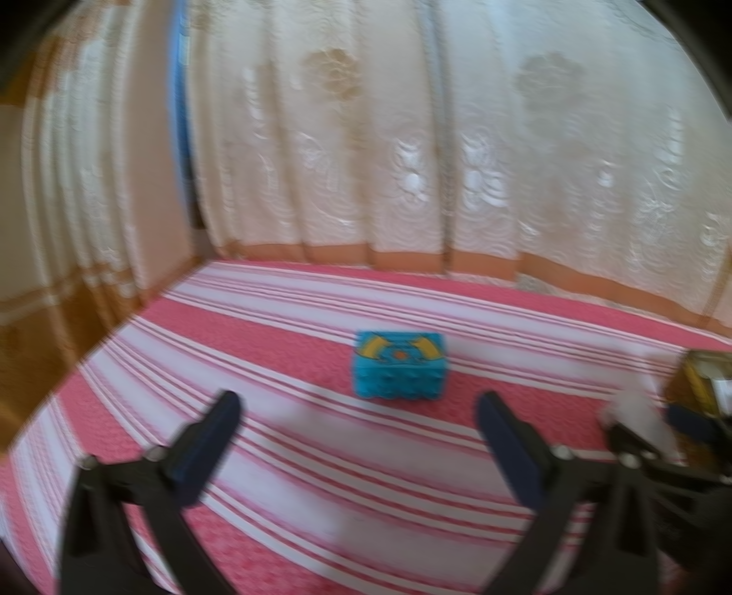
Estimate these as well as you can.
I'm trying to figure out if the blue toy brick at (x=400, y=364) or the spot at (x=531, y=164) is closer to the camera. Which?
blue toy brick at (x=400, y=364)
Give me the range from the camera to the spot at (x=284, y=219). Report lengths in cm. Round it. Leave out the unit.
37
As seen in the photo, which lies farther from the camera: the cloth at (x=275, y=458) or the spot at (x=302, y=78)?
spot at (x=302, y=78)
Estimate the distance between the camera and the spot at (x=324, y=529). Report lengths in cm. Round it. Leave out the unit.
12
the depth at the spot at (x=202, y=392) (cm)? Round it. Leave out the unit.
20
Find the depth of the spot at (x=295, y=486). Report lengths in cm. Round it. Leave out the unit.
14
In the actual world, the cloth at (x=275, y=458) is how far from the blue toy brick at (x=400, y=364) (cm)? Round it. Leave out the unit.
10
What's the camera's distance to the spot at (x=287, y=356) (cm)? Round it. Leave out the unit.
24
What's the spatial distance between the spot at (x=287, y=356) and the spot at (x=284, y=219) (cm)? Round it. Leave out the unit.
22
